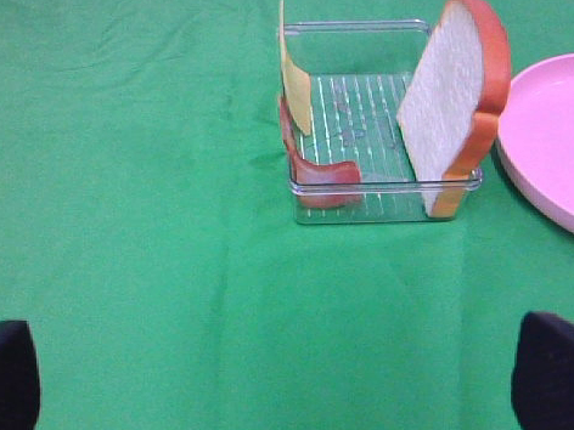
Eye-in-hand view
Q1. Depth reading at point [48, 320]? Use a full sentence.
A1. The estimated depth of point [48, 320] from the camera is 39.5 centimetres.

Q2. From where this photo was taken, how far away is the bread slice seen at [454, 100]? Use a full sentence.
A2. Relative to the camera, the bread slice seen at [454, 100] sits at a depth of 40.5 centimetres.

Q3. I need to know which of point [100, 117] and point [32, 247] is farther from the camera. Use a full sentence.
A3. Comparing point [100, 117] with point [32, 247], the object at greater depth is point [100, 117].

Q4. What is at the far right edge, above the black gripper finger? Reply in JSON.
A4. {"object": "pink plate"}

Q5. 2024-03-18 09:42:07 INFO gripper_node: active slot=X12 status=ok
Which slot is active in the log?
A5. Slot X12

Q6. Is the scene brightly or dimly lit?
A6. Brightly lit

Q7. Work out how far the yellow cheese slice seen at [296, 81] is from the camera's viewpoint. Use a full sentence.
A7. The distance from the camera to the yellow cheese slice seen at [296, 81] is 50.7 centimetres.

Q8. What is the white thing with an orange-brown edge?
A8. It looks like a slice of bread.

